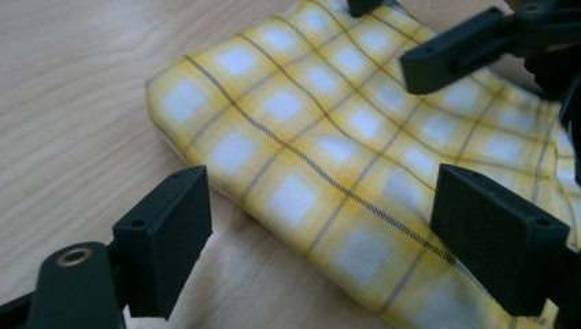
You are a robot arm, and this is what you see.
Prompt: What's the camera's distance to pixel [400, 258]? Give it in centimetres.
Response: 11 centimetres

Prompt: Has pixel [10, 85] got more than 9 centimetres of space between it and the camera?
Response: yes

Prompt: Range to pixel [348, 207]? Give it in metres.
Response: 0.11 metres

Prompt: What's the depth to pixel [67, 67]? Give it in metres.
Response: 0.16 metres

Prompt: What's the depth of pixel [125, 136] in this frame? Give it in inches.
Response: 6 inches

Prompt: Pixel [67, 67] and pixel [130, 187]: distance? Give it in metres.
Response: 0.08 metres

